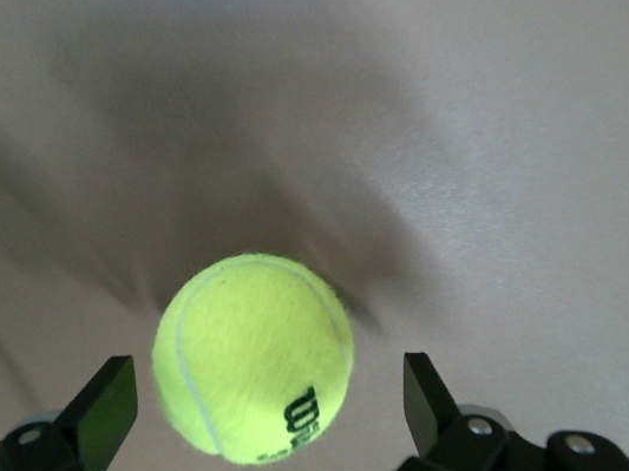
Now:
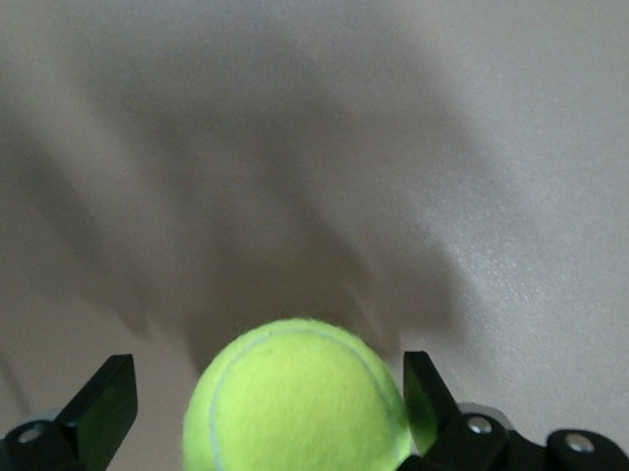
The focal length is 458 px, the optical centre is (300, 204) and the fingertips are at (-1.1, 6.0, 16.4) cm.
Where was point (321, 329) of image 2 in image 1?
[268, 260]
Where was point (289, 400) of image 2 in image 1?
[245, 318]
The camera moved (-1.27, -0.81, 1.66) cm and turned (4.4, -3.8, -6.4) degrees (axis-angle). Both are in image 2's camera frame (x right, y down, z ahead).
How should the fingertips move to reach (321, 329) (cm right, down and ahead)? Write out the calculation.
Same point in image 1: (268, 260)
Lens distortion: small
Without the rotation = (268, 260) rotated by (-4.4, 3.8, 6.4) degrees = (290, 294)
Disparity in y = 294 - 329 = -35 px
Pixels from centre = 294 - 204 = 90 px
Depth = (focal length * move down - pixels from centre * move ahead) / disparity = (458 * (-0.81) - 90 * 1.66) / (-35) = (-370.98 - 149.4) / (-35) = -520.38 / (-35) = 14.9 cm
Right of the camera = (x - centre x) * depth / focal length = (321 - 300) * 14.9 / 458 = 0.7 cm
Down from the camera = (y - centre y) * depth / focal length = (329 - 204) * 14.9 / 458 = 4.1 cm
Offset = (right, down, depth) - fingertips = (0.7, 4.1, 14.9) - (-1.1, 6.0, 16.4) = (1.8, -1.9, -1.5) cm
Would the fingertips close on that exact spot? no
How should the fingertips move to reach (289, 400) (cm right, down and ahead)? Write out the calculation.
Same point in image 1: (245, 318)
Lens distortion: small
Without the rotation = (245, 318) rotated by (-4.4, 3.8, 6.4) degrees = (260, 350)
Disparity in y = 350 - 400 = -50 px
Pixels from centre = 350 - 204 = 146 px
Depth = (focal length * move down - pixels from centre * move ahead) / disparity = (458 * (-0.81) - 146 * 1.66) / (-50) = (-370.98 - 242.36) / (-50) = -613.34 / (-50) = 12.3 cm
Right of the camera = (x - centre x) * depth / focal length = (289 - 300) * 12.3 / 458 = -0.3 cm
Down from the camera = (y - centre y) * depth / focal length = (400 - 204) * 12.3 / 458 = 5.3 cm
Offset = (right, down, depth) - fingertips = (-0.3, 5.3, 12.3) - (-1.1, 6.0, 16.4) = (0.8, -0.7, -4.1) cm
Would the fingertips close on that exact spot? maybe
